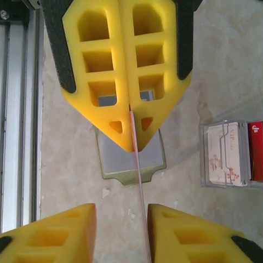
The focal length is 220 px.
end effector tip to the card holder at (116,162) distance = 249 millimeters
